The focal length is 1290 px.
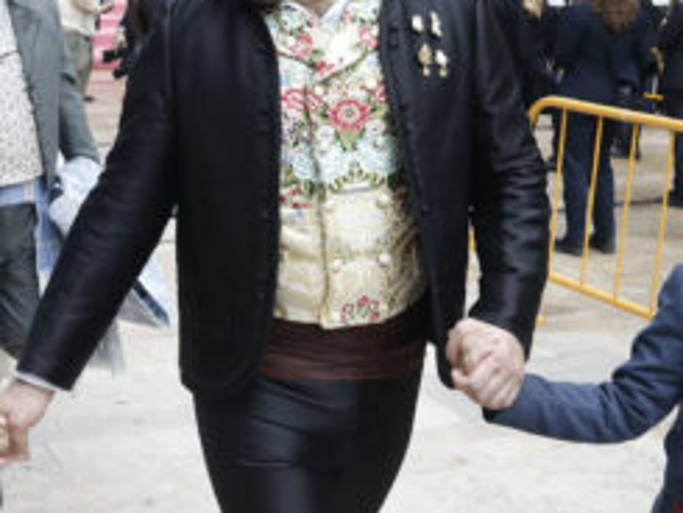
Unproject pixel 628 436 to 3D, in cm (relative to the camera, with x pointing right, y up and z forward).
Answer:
(51, -32, 232)

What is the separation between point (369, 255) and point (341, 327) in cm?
14

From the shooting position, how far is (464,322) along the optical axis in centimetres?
233

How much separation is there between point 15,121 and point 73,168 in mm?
259

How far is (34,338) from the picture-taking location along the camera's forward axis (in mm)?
2458

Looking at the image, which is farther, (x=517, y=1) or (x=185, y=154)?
(x=517, y=1)

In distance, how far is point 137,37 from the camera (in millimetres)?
10739

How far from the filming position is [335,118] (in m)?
2.32

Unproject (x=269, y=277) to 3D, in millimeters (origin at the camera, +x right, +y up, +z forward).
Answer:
(-131, -37, 2306)

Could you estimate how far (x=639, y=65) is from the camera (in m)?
8.93

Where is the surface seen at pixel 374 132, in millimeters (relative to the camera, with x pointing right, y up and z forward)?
(60, 226, 2346)

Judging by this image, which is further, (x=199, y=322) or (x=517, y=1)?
(x=517, y=1)

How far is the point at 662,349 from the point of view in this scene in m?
2.34

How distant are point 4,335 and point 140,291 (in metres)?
0.67

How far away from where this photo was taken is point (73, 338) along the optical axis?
96.7 inches

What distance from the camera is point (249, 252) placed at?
2305 millimetres

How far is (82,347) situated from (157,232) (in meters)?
0.26

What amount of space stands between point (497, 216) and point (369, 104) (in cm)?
35

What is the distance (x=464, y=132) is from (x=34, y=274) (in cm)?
224

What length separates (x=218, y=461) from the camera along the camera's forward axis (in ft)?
8.11

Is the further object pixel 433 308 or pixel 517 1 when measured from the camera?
pixel 517 1
